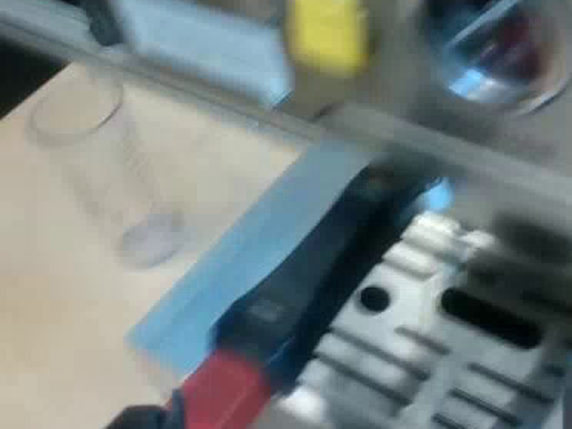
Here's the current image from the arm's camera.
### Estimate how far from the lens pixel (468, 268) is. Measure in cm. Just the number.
46.9

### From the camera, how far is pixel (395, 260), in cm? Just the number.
48.4

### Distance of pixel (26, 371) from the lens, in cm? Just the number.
57.3

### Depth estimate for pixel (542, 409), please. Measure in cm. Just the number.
40.3

